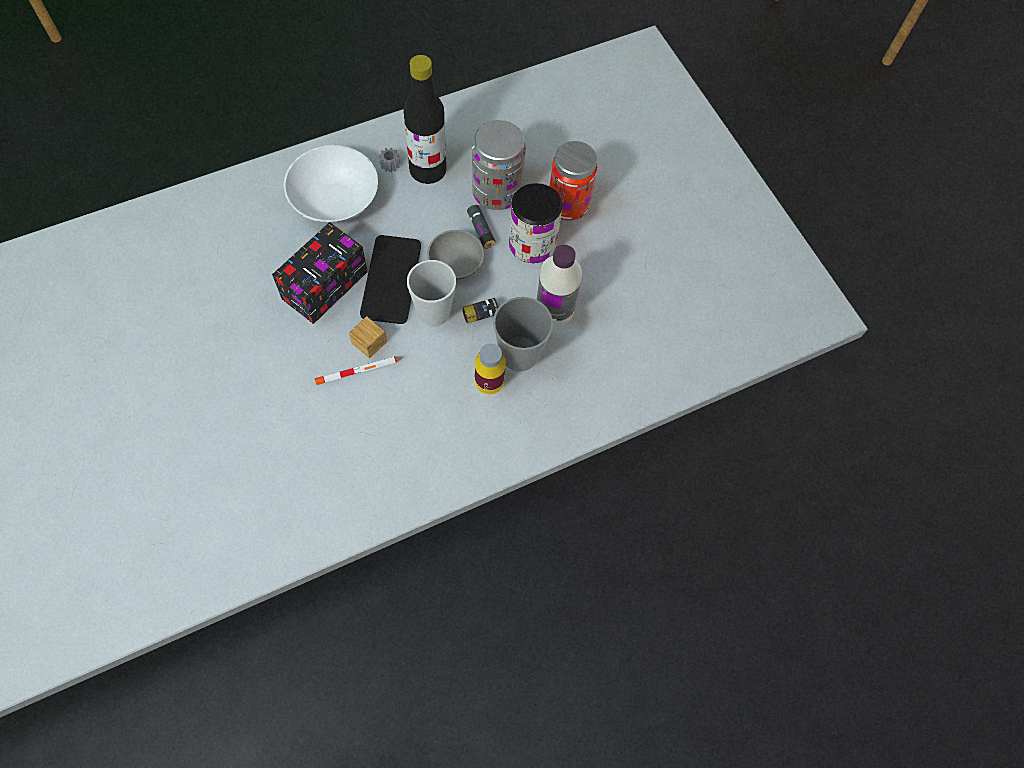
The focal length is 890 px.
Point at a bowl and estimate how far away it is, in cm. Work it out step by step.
Location: (457, 252)
Edges: (436, 237), (479, 267)
Apparent span = sqrt((479 - 436)^2 + (267 - 237)^2) = 52 px
True span ≈ 8.0 cm
Depth = focal length * true span / apparent span = 890 * 8.0 / 52 = 136.9 cm
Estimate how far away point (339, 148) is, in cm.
139.3
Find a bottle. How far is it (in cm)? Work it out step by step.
Location: (560, 284)
Edges: (539, 281), (578, 289)
Apparent span = sqrt((578 - 539)^2 + (289 - 281)^2) = 40 px
True span ≈ 5.6 cm
Depth = focal length * true span / apparent span = 890 * 5.6 / 40 = 124.6 cm
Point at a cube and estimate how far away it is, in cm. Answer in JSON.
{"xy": [368, 337], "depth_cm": 126.6}
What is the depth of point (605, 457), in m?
2.029
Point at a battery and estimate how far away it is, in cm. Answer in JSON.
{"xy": [481, 226], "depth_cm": 137.0}
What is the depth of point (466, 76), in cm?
247.2
